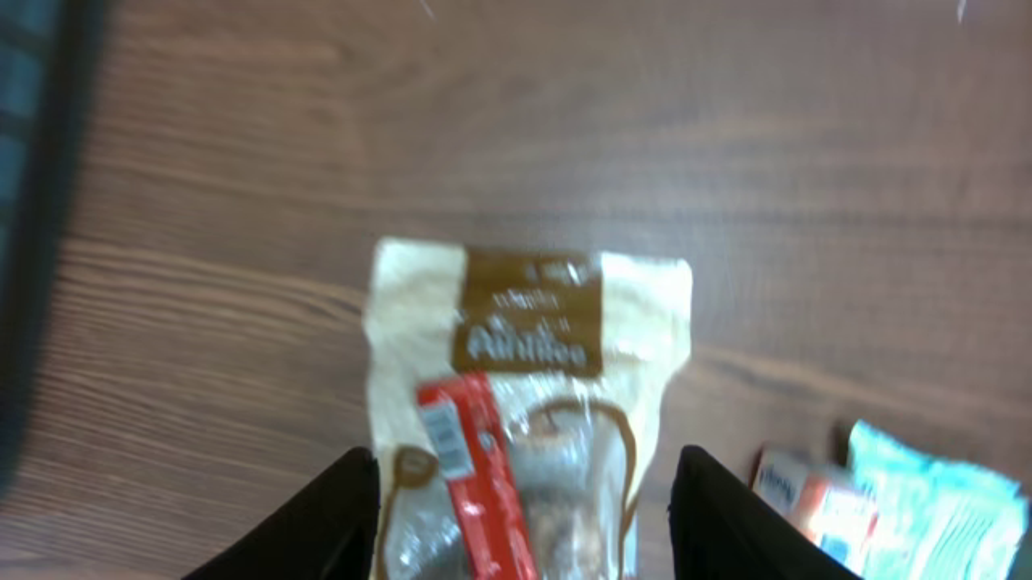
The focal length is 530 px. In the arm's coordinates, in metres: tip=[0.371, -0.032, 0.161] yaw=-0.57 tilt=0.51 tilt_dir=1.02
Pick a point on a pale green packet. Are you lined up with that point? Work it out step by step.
Pale green packet: pixel (952, 505)
Where the gripper would land: (517, 382)
Gap right in the picture ~ 0.195 m
Gap up in the picture ~ -0.052 m
Picture right, in the arm's axes = (cos(yaw), sin(yaw)) = (cos(-0.57), sin(-0.57)) = (0.842, -0.540)
Picture up, in the arm's axes = (-sin(yaw), cos(yaw)) = (0.540, 0.842)
Move = gap right * picture right + gap up * picture up = 0.195 * (0.842, -0.540) + (-0.052) * (0.540, 0.842) = (0.136, -0.149) m
Target = tip + move = (0.371, -0.032) + (0.136, -0.149) = (0.507, -0.181) m
Distance to move = sqrt(0.136**2 + (-0.149)**2) = 0.202 m
Lined up (within 0.02 m)? 0.202 >= 0.02, so no
